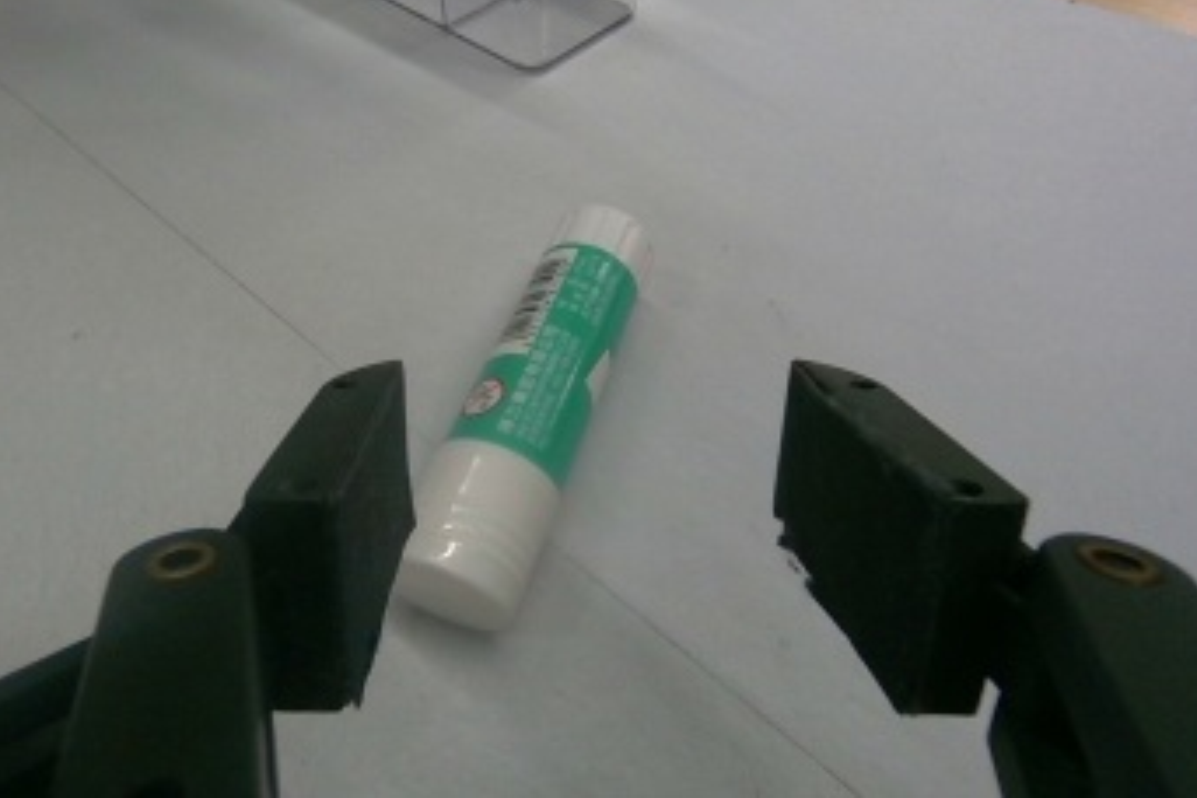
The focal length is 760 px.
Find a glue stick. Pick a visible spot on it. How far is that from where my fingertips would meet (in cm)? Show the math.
Where the fingertips would meet: at (587, 421), depth ≈ 11.2 cm
Glue stick: at (495, 474), depth ≈ 13.7 cm
Ahead = object depth - fingertip depth = 13.7 - 11.2 = 2.5 cm
Right of the fingertips ≈ -1.5 cm
Down from the fingertips ≈ 1.1 cm
Total distance = √(ahead² + right² + down²) = √(2.5² + (-1.5)² + 1.1²) = 3.1 cm
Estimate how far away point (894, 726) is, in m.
0.136
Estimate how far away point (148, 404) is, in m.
0.177
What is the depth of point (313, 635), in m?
0.072
